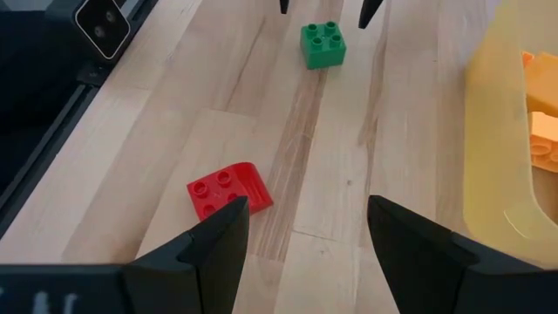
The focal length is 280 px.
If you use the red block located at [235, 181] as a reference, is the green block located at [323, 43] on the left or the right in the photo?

right

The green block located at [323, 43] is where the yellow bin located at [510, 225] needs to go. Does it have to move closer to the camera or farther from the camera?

farther

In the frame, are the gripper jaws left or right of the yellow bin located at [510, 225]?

left

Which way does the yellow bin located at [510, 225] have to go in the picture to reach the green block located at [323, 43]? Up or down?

up

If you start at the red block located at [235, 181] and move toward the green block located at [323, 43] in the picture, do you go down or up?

up

